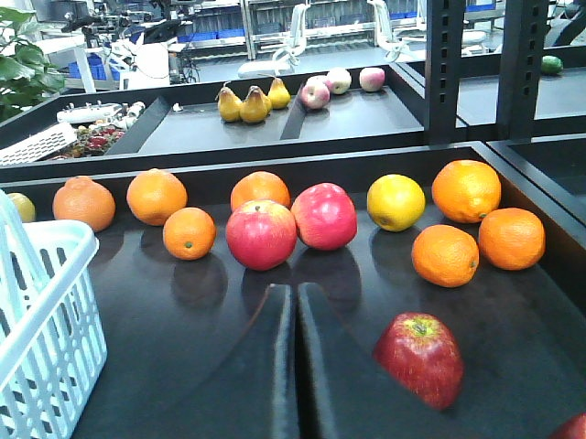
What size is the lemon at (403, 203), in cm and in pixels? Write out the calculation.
Real span: about 8.0 cm
Edge pixels: (367, 203), (425, 203)
Span in pixels = 425 - 367 = 58 px
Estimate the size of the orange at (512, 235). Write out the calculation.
Real span: about 7.4 cm
Edge pixels: (512, 208), (512, 269)
Span in pixels = 269 - 208 = 61 px
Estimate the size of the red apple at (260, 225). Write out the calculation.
Real span: about 9.2 cm
Edge pixels: (260, 200), (260, 270)
Span in pixels = 270 - 200 = 70 px
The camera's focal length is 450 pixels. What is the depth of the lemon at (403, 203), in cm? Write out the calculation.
Distance from the camera = focal length * real span / span in pixels = 450 * 8.0 / 58 = 62.1 cm
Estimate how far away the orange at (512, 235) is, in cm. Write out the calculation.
Distance from the camera = focal length * real span / span in pixels = 450 * 7.4 / 61 = 54.6 cm
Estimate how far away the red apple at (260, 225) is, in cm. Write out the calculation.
Distance from the camera = focal length * real span / span in pixels = 450 * 9.2 / 70 = 59.1 cm
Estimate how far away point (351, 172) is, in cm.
79.3
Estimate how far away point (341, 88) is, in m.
1.428
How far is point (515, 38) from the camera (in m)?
0.728
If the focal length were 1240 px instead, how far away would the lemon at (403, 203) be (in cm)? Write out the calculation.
Distance from the camera = focal length * real span / span in pixels = 1240 * 8.0 / 58 = 171.0 cm
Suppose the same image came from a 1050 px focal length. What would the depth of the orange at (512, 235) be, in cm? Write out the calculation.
Distance from the camera = focal length * real span / span in pixels = 1050 * 7.4 / 61 = 127.4 cm
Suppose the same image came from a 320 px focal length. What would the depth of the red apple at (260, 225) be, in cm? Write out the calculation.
Distance from the camera = focal length * real span / span in pixels = 320 * 9.2 / 70 = 42.1 cm
